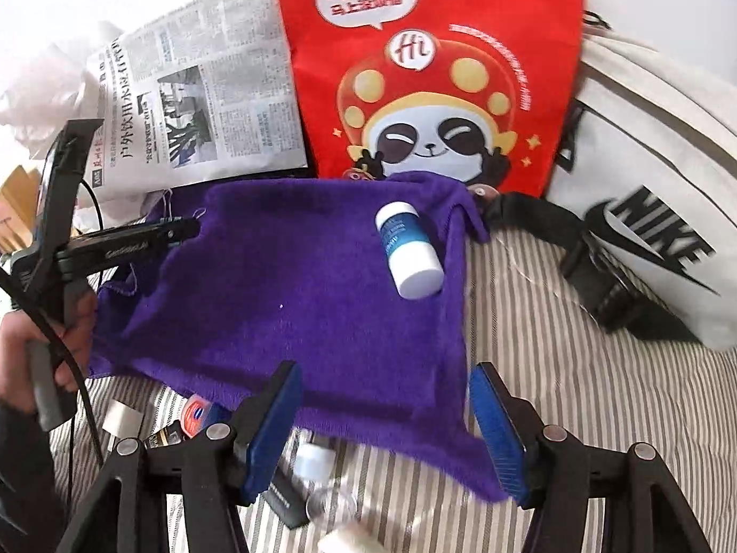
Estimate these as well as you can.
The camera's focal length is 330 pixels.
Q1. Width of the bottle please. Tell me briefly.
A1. The estimated width of the bottle is 34 mm.

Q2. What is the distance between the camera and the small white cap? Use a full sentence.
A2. The camera sees the small white cap at a depth of 167 mm.

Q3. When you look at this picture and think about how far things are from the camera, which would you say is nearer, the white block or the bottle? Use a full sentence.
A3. Of the bottle and the white block, the one nearer the lens is the white block.

